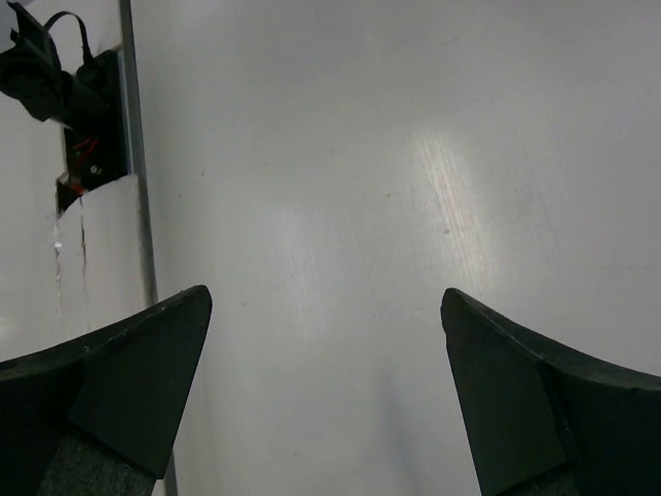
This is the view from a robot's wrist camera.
Q1. Say the depth of point 227,394. I need it in centimetres.
A1. 39.3 cm

Q2. What's the distance from my viewpoint to point 389,453, in centimetres?
A2. 32.8 cm

Q3. what is distance of point 86,109 to the camera
I need it in centimetres.
A3. 49.6 cm

Q4. Depth check: is point 527,112 in front of point 145,88 from the camera's point of view? True or false?
A4. true

Q5. Is point 491,377 set back farther from the camera than point 235,223? True or false?
A5. false

Q6. What's the length of the vector from point 235,223 to point 491,377, in centimetres?
A6. 36.7 cm

